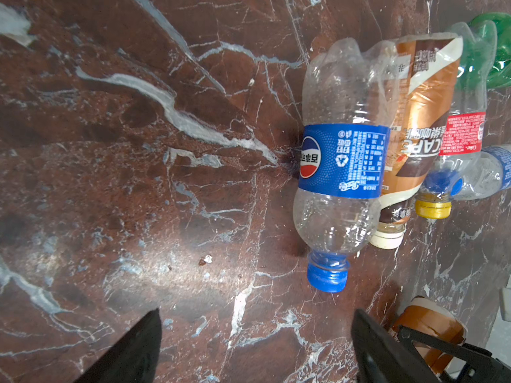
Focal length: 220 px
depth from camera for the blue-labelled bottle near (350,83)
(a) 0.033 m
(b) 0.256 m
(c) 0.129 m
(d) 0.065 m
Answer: c
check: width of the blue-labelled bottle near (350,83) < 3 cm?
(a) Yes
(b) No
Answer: b
